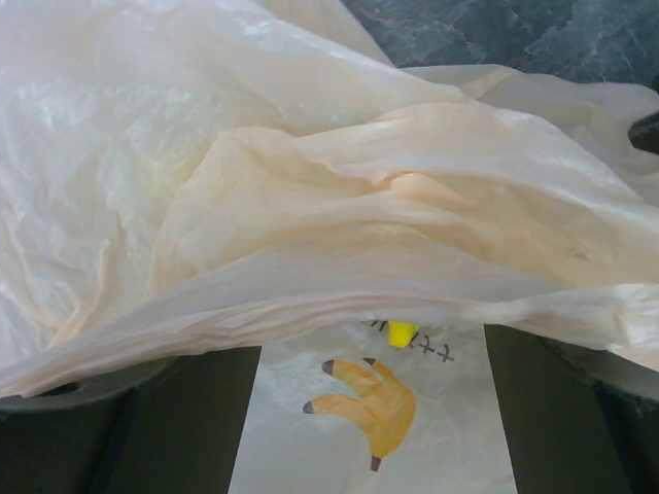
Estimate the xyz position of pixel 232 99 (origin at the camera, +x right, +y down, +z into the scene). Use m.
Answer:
(-0.049, -0.076, 0.235)

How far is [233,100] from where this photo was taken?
9.25 inches

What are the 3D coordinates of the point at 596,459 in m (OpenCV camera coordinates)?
(0.045, 0.036, 0.069)

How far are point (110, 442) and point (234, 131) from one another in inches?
7.14

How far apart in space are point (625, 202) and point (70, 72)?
0.921 ft

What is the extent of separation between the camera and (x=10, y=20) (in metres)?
0.260

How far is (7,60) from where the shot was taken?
26.3cm

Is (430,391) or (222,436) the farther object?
(430,391)

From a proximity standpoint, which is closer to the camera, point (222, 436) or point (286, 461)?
point (222, 436)

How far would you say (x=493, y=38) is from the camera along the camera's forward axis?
230 mm

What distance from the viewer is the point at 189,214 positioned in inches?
9.02

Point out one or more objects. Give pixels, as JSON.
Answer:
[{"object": "bag", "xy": [347, 205]}]

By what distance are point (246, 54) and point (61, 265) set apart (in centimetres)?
15.4

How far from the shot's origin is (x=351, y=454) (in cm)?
26.7

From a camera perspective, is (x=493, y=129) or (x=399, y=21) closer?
(x=493, y=129)

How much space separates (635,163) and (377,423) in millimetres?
197

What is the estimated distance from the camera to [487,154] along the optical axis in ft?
0.574

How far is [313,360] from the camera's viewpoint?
26.4cm
